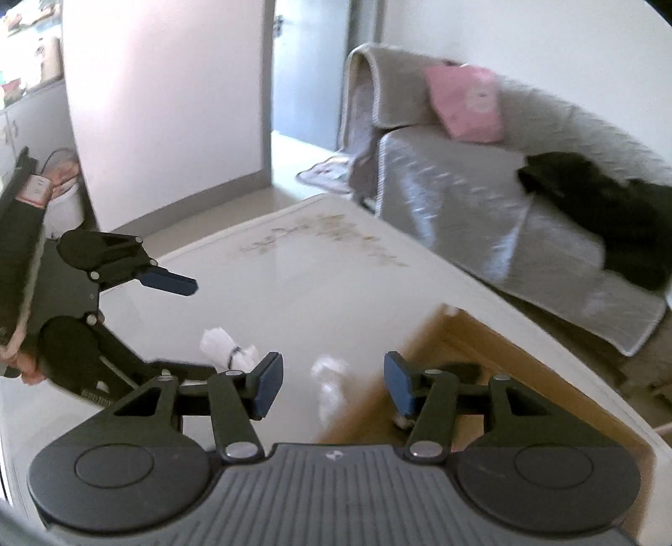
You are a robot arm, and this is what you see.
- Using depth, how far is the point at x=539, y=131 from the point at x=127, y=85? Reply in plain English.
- Roughly 1711 millimetres.
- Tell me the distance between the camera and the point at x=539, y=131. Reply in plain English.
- Roughly 1035 millimetres.
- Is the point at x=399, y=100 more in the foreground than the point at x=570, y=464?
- Nope.
